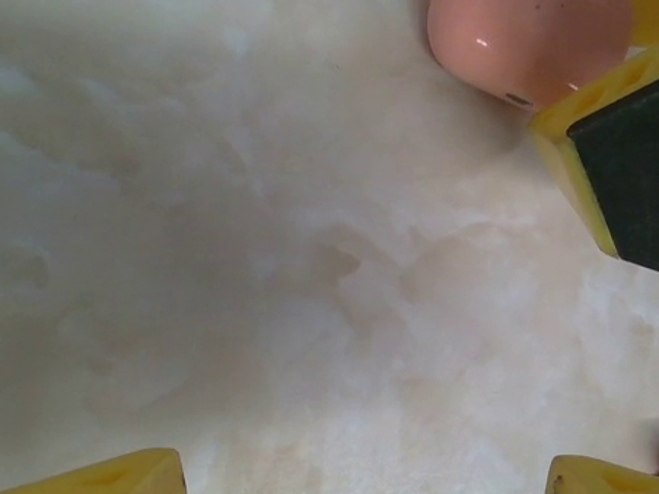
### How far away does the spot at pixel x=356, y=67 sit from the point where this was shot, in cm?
14.7

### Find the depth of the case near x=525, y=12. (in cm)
14.1

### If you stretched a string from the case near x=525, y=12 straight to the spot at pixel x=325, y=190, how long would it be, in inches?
2.6

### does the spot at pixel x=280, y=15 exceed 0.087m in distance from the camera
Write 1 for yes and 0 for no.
1

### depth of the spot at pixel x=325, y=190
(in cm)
14.3

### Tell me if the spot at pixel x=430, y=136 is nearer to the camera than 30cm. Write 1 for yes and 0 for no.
1

